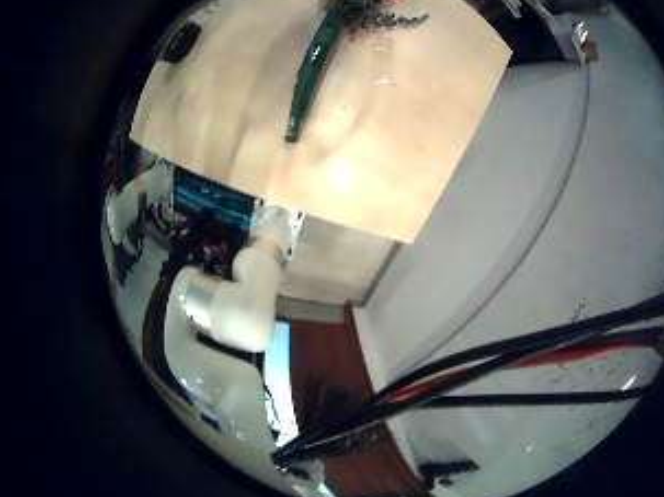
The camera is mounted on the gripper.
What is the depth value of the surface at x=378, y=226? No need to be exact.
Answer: 43 centimetres
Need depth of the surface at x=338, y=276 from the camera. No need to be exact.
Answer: 151 centimetres
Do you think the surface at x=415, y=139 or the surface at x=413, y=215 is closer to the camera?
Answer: the surface at x=415, y=139
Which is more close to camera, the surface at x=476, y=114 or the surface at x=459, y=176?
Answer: the surface at x=476, y=114
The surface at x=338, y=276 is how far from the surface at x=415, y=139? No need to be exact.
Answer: 133 centimetres
